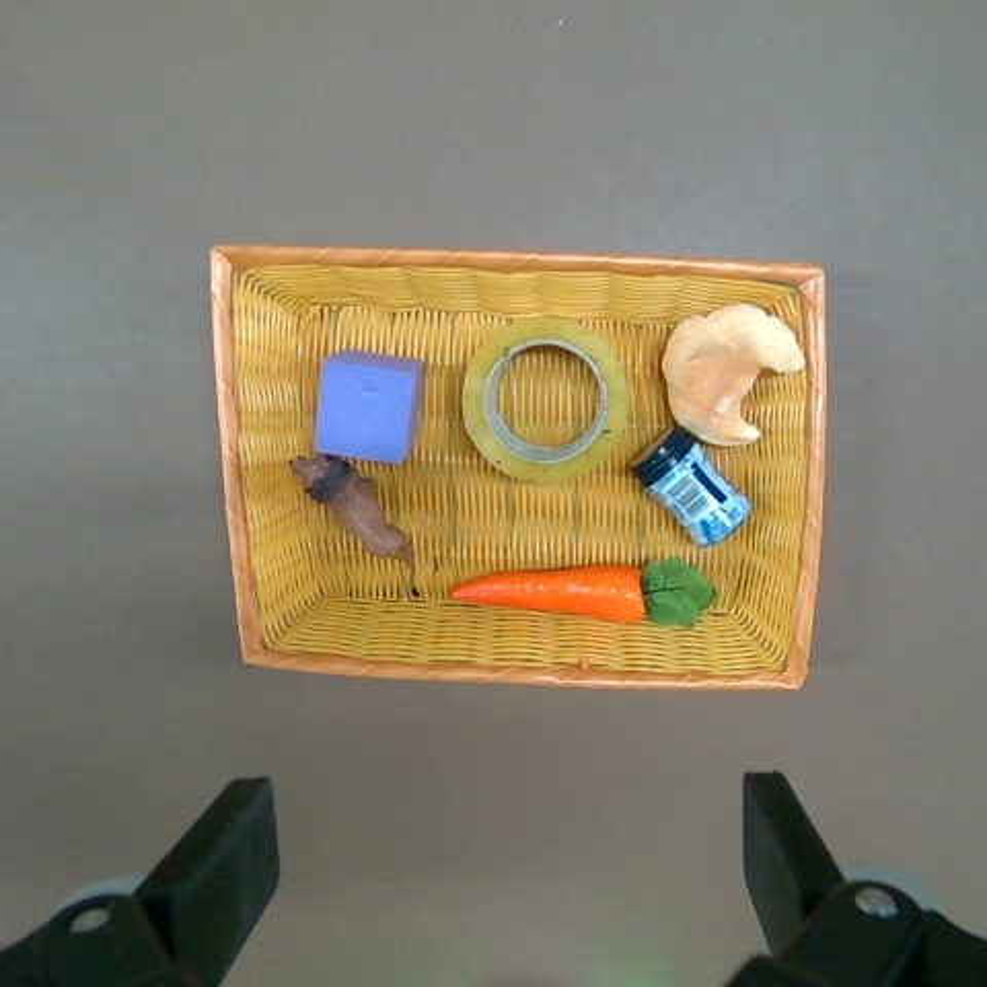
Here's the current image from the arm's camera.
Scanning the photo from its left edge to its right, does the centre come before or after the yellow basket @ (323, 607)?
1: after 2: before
1: after

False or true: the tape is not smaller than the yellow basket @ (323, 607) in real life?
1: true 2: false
2: false

